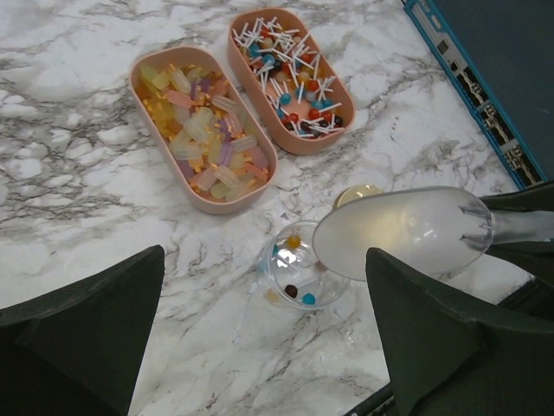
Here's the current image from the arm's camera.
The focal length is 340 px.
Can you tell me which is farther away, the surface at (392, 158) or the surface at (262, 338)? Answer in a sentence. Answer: Between the surface at (392, 158) and the surface at (262, 338), the object deeper in the scene is the surface at (392, 158).
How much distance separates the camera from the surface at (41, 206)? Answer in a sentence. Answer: Seen from the camera, the surface at (41, 206) lies at a depth of 33.0 cm.
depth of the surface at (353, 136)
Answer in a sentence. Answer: The surface at (353, 136) sits 44.6 cm from the camera.
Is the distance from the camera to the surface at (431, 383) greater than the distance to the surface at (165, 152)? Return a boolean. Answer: False
